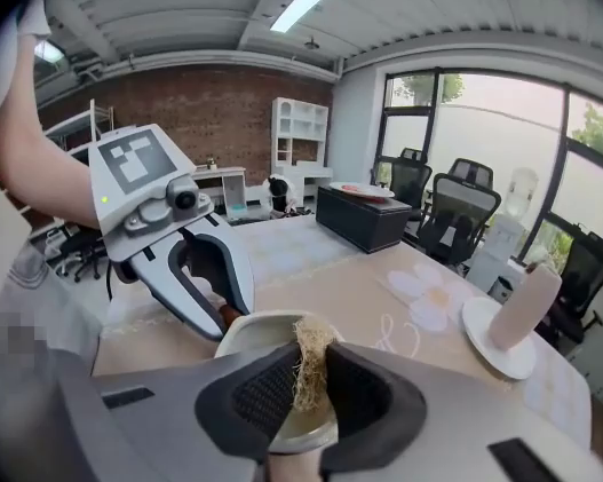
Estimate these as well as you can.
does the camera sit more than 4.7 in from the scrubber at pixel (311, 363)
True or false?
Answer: False
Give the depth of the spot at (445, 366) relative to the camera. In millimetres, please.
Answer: Around 127 mm
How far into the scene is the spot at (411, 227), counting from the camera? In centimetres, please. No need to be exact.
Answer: Around 188 cm
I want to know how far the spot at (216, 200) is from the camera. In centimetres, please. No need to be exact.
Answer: Around 282 cm
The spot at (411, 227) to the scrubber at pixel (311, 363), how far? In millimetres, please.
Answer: Around 2249 mm
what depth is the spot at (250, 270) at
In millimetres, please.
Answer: Around 159 mm
